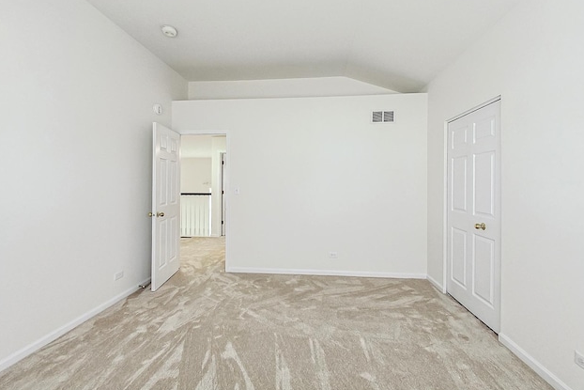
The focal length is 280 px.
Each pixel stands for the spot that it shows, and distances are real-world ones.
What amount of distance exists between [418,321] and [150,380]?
7.05ft

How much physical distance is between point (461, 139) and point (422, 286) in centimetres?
177

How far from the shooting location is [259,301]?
2958mm

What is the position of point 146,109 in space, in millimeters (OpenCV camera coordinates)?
(-1738, -1025, 3354)

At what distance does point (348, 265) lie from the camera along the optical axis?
3.80m

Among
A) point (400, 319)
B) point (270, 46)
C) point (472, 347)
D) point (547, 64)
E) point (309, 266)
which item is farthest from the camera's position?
point (309, 266)

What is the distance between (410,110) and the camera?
3.65 metres

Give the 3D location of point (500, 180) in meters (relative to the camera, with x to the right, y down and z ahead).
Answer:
(1.68, -0.11, 2.22)

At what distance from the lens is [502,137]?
2167 millimetres

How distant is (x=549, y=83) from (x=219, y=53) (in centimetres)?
319

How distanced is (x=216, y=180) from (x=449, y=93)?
17.7 feet

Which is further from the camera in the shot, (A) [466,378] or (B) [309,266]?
(B) [309,266]

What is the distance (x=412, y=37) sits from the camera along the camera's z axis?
2.76 meters

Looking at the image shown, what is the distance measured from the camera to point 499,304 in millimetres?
2266

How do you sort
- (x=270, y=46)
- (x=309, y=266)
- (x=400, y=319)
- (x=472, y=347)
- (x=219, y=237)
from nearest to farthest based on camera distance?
(x=472, y=347) < (x=400, y=319) < (x=270, y=46) < (x=309, y=266) < (x=219, y=237)

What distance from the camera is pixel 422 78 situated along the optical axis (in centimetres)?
353

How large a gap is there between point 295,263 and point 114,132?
8.66 ft

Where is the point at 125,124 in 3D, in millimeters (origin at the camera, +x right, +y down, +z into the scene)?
(-1771, -750, 2976)

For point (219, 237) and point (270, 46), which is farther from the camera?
point (219, 237)

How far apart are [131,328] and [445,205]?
3379 millimetres

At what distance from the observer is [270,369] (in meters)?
1.83

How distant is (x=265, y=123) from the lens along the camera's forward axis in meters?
3.87

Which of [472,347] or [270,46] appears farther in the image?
[270,46]
